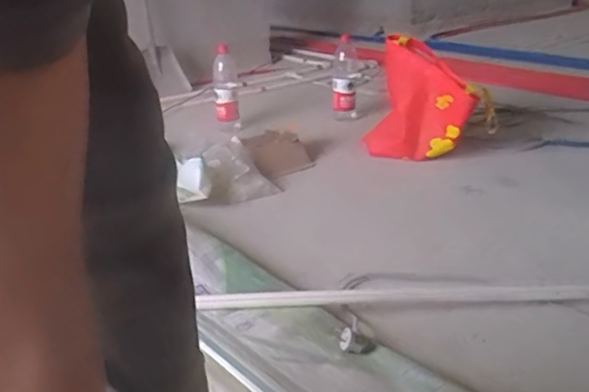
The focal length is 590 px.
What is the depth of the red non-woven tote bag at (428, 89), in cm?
176.6
